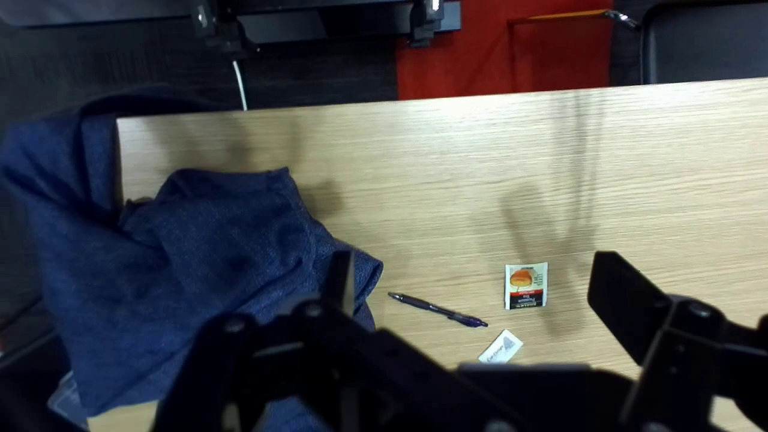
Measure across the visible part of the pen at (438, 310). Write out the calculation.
Real size ≈ 14.3 cm
Endpoints: (387, 294), (486, 326)
Apparent size = √((486 − 387)² + (326 − 294)²) = 104 px
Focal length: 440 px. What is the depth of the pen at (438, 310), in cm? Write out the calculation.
Distance from the camera = focal length × real size / apparent size = 440 × 14.3 / 104 = 60.5 cm
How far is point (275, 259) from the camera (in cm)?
46.4
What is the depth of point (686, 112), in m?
0.552
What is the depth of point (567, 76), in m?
1.389
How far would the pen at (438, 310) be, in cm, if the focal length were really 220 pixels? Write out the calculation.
Distance from the camera = focal length × real size / apparent size = 220 × 14.3 / 104 = 30.2 cm
